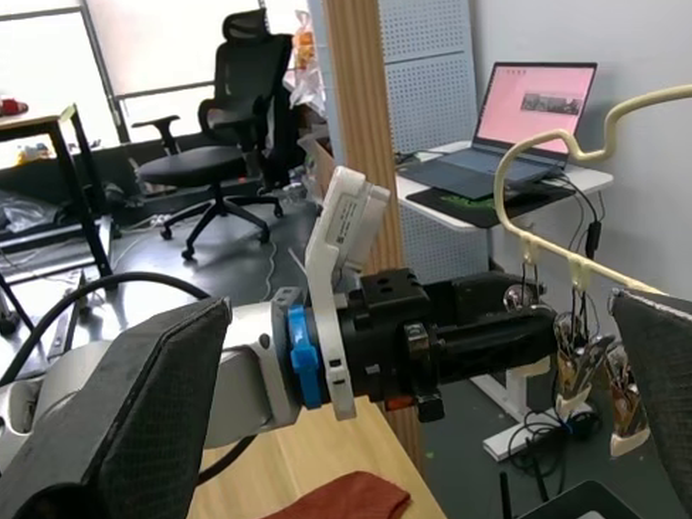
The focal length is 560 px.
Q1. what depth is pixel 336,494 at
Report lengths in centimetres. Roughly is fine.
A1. 45 cm, roughly.

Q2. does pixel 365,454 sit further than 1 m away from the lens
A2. No

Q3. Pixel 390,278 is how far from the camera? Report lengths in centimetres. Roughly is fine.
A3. Its depth is about 28 cm.

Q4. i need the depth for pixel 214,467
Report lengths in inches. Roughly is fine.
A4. 13 in from the camera.

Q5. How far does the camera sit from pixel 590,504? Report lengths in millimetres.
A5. Estimated at 1070 mm.

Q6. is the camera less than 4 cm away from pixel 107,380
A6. No

